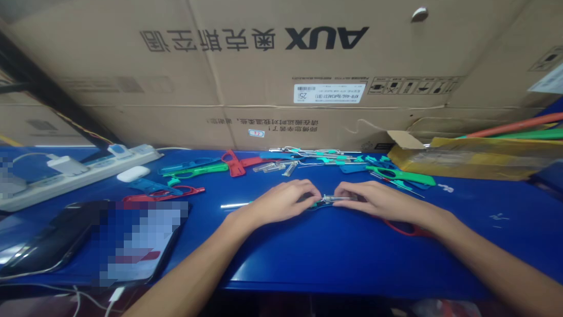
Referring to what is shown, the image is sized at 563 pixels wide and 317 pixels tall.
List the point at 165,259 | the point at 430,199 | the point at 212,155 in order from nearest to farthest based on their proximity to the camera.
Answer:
1. the point at 165,259
2. the point at 430,199
3. the point at 212,155

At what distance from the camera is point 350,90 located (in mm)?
352

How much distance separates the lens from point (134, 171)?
41.0 cm

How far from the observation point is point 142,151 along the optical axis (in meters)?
0.460

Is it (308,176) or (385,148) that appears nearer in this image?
(308,176)

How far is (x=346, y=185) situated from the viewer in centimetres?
27.7

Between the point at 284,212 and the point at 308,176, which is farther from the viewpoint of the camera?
the point at 308,176

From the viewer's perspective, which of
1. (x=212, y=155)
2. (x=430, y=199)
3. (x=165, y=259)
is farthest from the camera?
(x=212, y=155)

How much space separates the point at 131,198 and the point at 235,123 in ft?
1.043

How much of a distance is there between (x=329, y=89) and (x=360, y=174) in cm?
26.7

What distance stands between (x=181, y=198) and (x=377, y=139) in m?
0.522

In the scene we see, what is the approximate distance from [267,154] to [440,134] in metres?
0.462

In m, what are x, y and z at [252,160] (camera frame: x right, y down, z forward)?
(-0.079, 0.008, 0.451)

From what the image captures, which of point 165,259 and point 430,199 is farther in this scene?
point 430,199

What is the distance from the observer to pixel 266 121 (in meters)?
0.429

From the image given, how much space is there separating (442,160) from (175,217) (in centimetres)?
58.1

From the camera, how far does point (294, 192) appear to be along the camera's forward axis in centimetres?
26.2

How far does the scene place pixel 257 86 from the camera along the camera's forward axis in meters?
1.797

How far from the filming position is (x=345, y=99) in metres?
0.366

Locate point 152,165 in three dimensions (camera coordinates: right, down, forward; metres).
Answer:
(-0.341, 0.027, 0.440)

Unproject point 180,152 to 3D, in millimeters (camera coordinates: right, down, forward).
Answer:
(-307, -23, 507)

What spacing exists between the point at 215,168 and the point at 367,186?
1.151 feet

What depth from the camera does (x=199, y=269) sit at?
189mm
